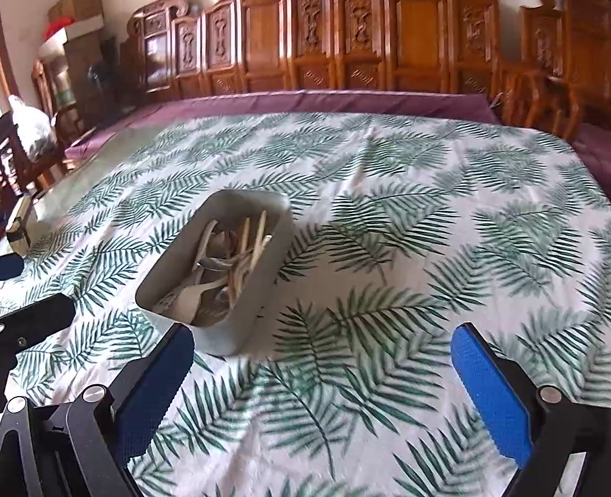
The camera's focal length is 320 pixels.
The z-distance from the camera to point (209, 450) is 23 centimetres.
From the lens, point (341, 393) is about 26 centimetres away.
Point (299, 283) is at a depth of 36 centimetres.
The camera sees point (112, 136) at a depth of 90 centimetres.
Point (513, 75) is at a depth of 76 centimetres.
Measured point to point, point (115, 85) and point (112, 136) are 103 centimetres apart.
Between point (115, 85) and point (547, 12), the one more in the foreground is point (547, 12).
